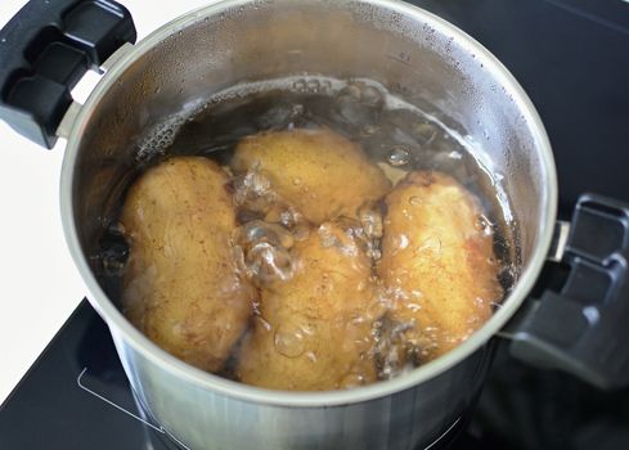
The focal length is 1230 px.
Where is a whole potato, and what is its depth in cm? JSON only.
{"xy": [185, 262], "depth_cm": 59.8}
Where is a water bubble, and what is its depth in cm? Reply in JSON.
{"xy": [269, 262], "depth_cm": 60.6}
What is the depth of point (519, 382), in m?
0.632
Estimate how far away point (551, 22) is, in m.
0.710
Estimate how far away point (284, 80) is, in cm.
68.3
